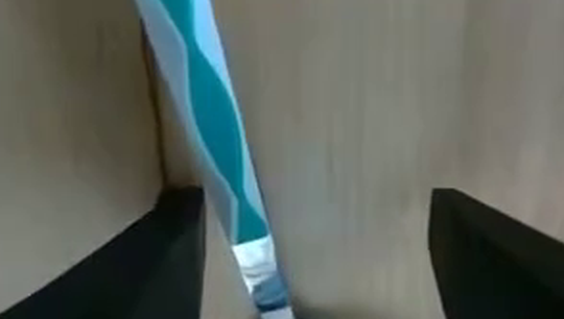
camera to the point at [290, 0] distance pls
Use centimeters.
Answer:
~9.1 centimeters.
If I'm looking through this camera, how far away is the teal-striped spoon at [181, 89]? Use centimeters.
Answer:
~8.3 centimeters.
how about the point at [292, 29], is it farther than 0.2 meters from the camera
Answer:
No.
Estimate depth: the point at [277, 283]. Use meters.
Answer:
~0.111 meters.
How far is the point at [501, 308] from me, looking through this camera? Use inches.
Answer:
~3.2 inches.
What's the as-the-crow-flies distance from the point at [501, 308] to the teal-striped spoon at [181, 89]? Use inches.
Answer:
~2.0 inches.
